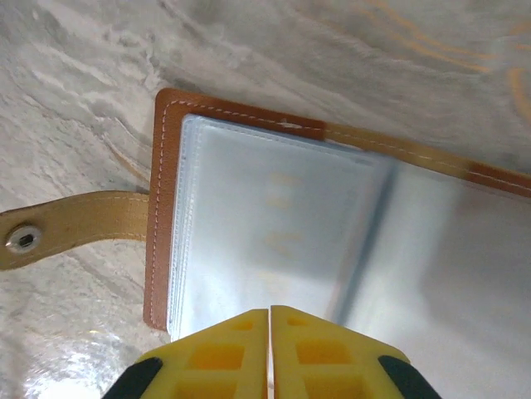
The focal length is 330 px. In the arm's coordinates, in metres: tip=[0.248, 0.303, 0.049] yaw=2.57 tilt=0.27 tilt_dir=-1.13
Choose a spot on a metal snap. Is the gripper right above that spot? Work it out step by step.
Metal snap: pixel (25, 238)
Going straight down, the gripper lands at: (283, 283)
Gap right in the image ~ -0.085 m
Gap up in the image ~ 0.019 m
Image right, in the arm's axes = (cos(yaw), sin(yaw)) = (cos(2.57), sin(2.57)) = (-0.841, 0.541)
Image up, in the arm's axes = (-sin(yaw), cos(yaw)) = (-0.541, -0.841)
Move = gap right * image right + gap up * image up = -0.085 * (-0.841, 0.541) + 0.019 * (-0.541, -0.841) = (0.061, -0.062) m
Target = tip + move = (0.248, 0.303) + (0.061, -0.062) = (0.309, 0.241) m
Distance to move = sqrt(0.061**2 + (-0.062)**2) = 0.087 m
Lined up (within 0.02 m)? 0.087 >= 0.02, so no
